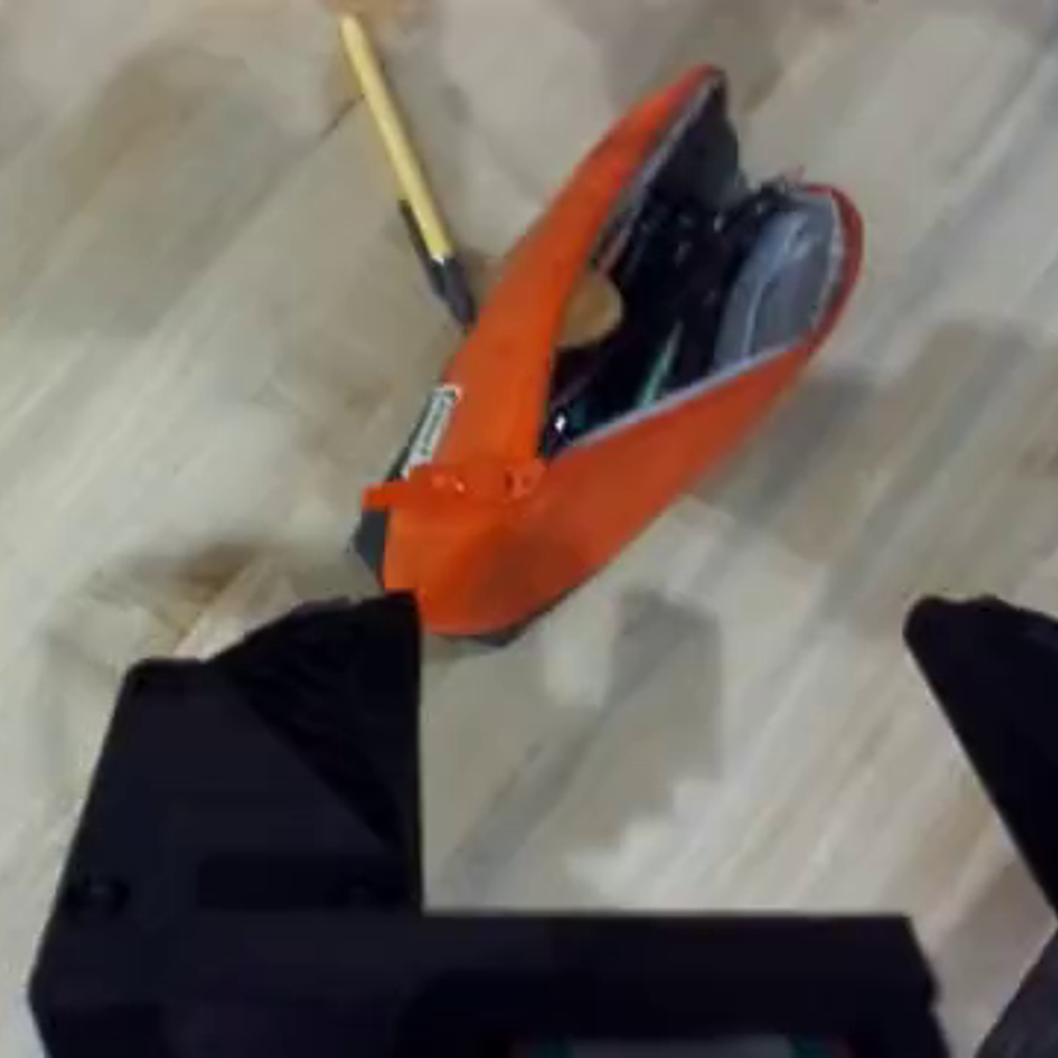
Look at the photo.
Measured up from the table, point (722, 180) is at 37 mm.
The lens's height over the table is 438 mm.
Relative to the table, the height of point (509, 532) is 87 mm.
